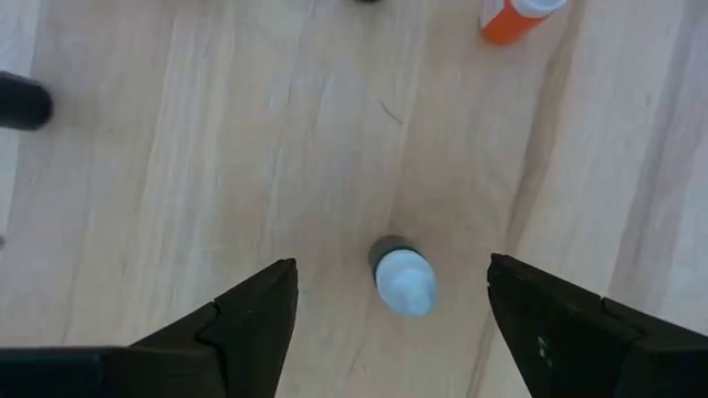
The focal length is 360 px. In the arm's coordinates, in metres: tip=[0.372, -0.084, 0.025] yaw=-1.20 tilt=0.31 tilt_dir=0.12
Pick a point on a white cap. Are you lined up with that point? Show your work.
White cap: pixel (404, 280)
Spot straight below the gripper: (390, 265)
Offset right in the image: about 0.003 m
Offset up in the image: about -0.002 m
Image right, in the arm's axes = (cos(yaw), sin(yaw)) = (cos(-1.20), sin(-1.20)) = (0.362, -0.932)
Image up, in the arm's axes = (-sin(yaw), cos(yaw)) = (0.932, 0.362)
Move = offset right * image right + offset up * image up = 0.003 * (0.362, -0.932) + (-0.002) * (0.932, 0.362) = (-0.001, -0.004) m
Goal = tip + move = (0.372, -0.084) + (-0.001, -0.004) = (0.371, -0.088) m
Distance to move = sqrt((-0.001)^2 + (-0.004)^2) = 0.004 m
Lined up (within 0.02 m)? 0.004 < 0.02, so yes
